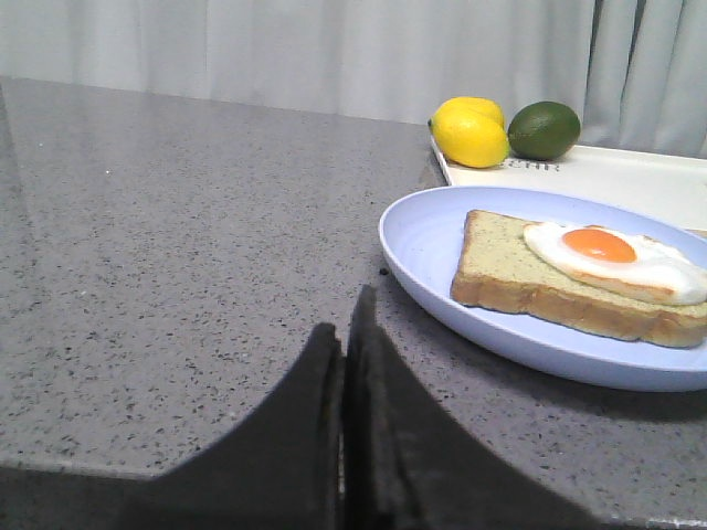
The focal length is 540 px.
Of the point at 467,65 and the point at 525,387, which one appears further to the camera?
the point at 467,65

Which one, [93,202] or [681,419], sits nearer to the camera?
[681,419]

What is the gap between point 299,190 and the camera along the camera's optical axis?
46.6 centimetres

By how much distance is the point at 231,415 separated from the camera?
0.700 ft

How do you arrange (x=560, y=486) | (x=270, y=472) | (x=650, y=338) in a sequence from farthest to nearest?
1. (x=650, y=338)
2. (x=560, y=486)
3. (x=270, y=472)

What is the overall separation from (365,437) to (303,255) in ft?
0.871

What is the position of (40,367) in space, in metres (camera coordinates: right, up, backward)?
(-0.132, -0.053, -0.229)

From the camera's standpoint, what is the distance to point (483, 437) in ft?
0.708

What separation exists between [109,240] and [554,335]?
27.0cm

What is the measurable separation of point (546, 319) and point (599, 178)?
1.154ft

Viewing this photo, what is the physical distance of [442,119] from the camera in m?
0.568

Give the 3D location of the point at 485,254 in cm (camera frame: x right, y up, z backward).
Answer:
(7.7, -0.8, -32.0)

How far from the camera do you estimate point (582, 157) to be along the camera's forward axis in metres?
0.669

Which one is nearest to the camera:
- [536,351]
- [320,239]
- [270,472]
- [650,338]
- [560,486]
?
[270,472]

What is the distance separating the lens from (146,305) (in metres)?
0.280

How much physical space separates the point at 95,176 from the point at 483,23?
1.706 ft

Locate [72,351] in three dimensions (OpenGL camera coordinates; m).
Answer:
(-0.124, -0.049, -0.241)

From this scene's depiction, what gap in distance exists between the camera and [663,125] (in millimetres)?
762

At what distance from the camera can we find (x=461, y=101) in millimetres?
613

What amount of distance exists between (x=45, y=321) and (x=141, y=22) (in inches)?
23.08

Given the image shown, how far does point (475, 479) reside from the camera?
0.212ft

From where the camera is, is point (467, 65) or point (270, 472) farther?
point (467, 65)

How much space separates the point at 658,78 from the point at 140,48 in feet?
2.293
